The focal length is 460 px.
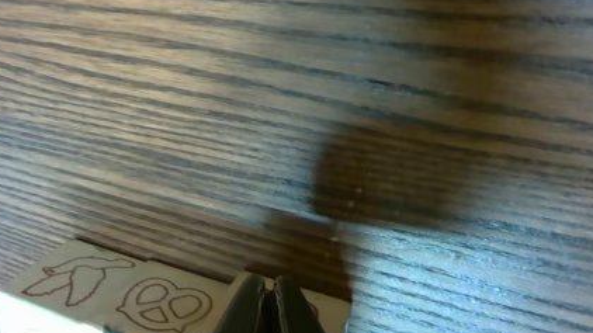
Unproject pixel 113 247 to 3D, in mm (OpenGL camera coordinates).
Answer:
(-57, -25, -141)

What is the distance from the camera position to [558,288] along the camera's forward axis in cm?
10.0

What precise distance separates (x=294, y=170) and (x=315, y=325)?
0.044 meters

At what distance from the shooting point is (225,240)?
0.125 metres

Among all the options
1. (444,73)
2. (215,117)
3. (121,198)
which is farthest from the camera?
(121,198)

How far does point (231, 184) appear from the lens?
118 millimetres

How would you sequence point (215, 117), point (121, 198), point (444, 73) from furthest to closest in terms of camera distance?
point (121, 198), point (215, 117), point (444, 73)

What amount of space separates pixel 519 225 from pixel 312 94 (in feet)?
0.167

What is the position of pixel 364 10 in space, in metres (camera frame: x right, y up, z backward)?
(0.014, 0.032, -0.092)

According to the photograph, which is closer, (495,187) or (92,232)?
(495,187)

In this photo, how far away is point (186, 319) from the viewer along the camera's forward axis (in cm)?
11.6

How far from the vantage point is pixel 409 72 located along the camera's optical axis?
0.307 feet

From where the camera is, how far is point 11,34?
0.406 ft

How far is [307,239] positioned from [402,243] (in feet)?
0.076

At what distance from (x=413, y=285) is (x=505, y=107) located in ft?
0.152

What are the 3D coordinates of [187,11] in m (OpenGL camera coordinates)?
(-0.026, 0.036, -0.104)

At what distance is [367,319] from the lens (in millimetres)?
119

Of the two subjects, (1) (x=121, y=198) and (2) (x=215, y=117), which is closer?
(2) (x=215, y=117)

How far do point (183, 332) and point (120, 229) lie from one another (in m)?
0.042

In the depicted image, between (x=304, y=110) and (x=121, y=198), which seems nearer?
(x=304, y=110)

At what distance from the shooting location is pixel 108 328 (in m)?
0.111

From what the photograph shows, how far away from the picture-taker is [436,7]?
0.286 ft

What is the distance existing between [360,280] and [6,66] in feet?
0.387
